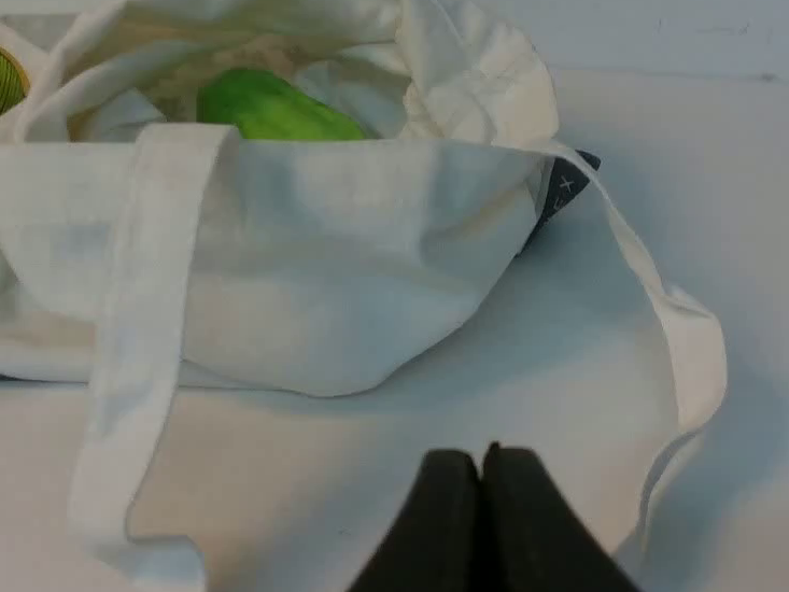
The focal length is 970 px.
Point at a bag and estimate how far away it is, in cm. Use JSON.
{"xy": [235, 263], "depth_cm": 30.2}
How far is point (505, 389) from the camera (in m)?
0.34
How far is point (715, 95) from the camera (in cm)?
54.0
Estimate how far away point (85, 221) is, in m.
0.30
